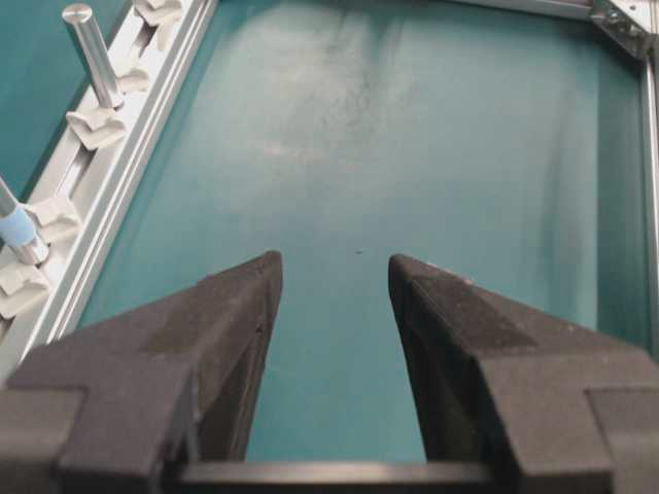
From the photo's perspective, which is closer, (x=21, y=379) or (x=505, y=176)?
(x=21, y=379)

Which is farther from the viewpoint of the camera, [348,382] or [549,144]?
[549,144]

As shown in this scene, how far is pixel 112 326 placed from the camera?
3.55 inches

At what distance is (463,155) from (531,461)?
0.273m

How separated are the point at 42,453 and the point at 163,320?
0.106 ft

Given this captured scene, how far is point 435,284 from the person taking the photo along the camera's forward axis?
0.117 m

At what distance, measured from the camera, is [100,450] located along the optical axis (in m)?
0.064

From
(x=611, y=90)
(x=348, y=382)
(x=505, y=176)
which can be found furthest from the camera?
(x=611, y=90)

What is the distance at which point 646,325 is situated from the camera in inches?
11.04

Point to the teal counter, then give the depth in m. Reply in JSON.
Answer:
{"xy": [413, 135], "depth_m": 0.329}

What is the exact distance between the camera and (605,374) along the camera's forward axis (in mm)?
74

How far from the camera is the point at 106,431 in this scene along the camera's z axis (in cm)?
6.6

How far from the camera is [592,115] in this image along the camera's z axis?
13.27 inches

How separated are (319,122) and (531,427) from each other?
27.9 centimetres

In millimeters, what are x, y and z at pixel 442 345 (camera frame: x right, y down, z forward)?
(18, 15, 95)

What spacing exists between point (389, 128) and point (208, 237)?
107 millimetres

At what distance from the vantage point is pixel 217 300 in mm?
107

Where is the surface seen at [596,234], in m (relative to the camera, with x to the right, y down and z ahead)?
(0.129, -0.004, 0.303)
